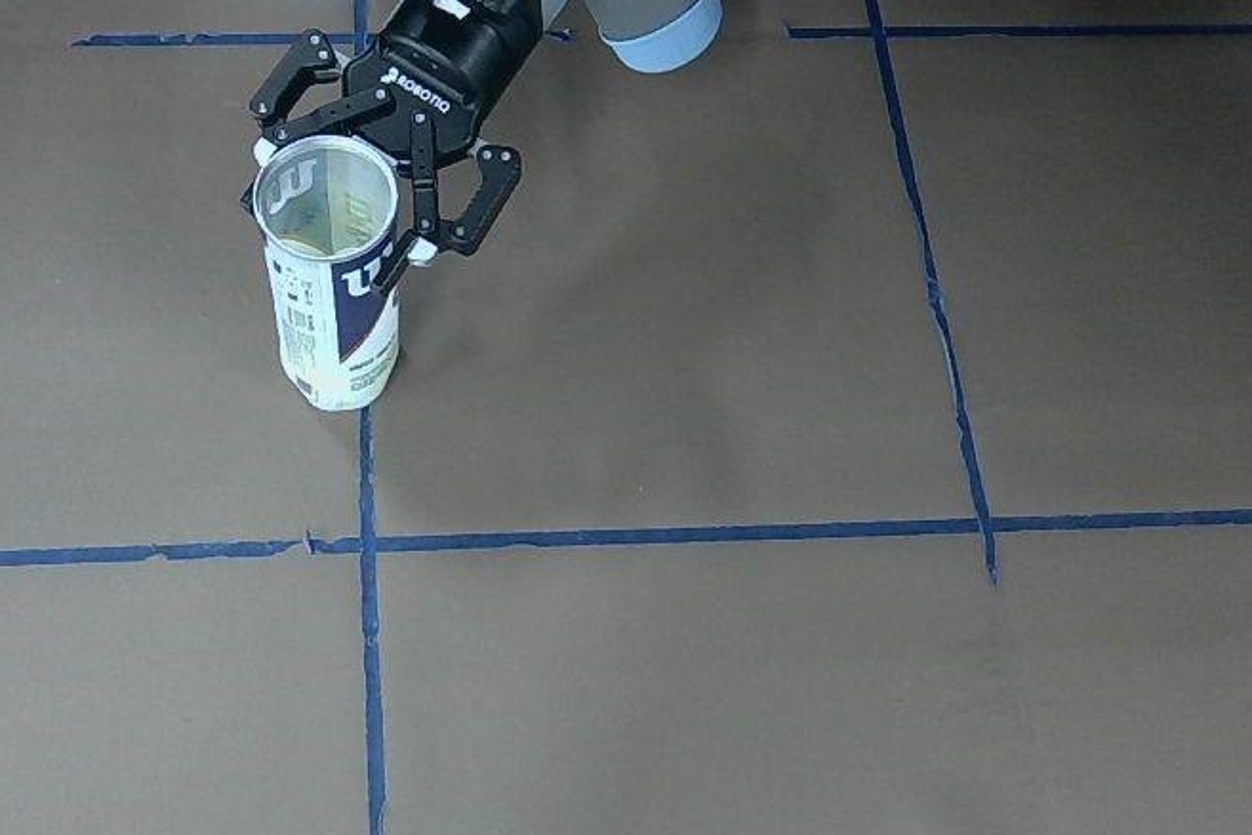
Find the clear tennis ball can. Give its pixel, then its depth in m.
(326, 204), 0.764 m
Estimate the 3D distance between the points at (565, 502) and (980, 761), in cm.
29.5
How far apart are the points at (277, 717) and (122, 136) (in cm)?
43.6
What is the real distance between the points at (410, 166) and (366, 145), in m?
0.028
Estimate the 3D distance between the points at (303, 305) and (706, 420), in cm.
29.7
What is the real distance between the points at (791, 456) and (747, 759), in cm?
20.2
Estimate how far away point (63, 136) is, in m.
0.949
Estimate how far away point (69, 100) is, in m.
0.961
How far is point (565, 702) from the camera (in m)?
0.795
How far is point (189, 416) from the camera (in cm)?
86.5
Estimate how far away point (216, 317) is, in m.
0.894
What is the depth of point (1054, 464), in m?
0.879
